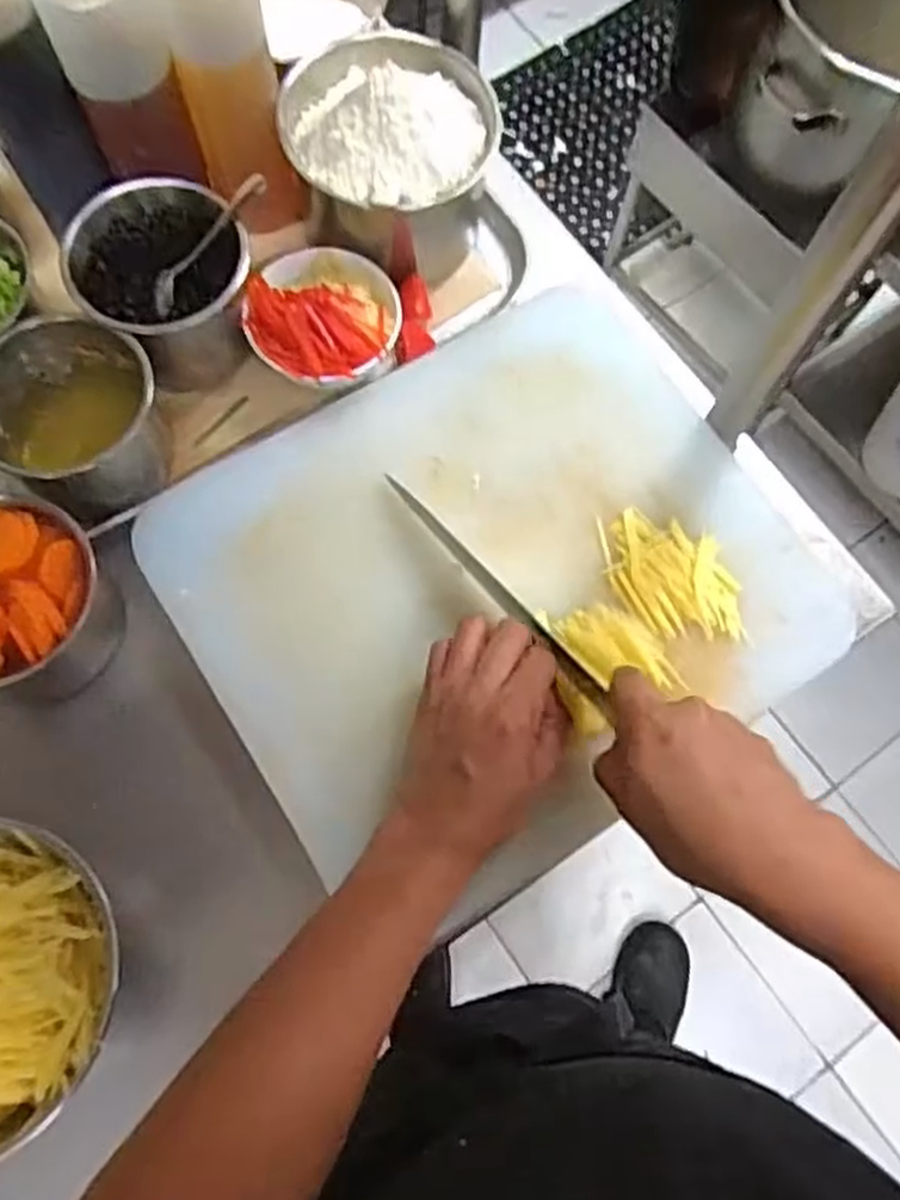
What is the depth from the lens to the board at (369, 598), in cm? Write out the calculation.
Edges: (253, 761), (725, 444)
True span across the view: about 38.7 cm
Span in pixels = sqrt((725 - 253)^2 + (761 - 444)^2) = 569 px
Focal length: about 840 px
Depth = focal length * true span / span in pixels = 840 * 38.7 / 569 = 57.1 cm
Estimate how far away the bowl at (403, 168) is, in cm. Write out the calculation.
Edges: (395, 28), (395, 279)
True span across the view: about 18.5 cm
Span in pixels = 279 - 28 = 251 px
Depth = focal length * true span / span in pixels = 840 * 18.5 / 251 = 61.9 cm
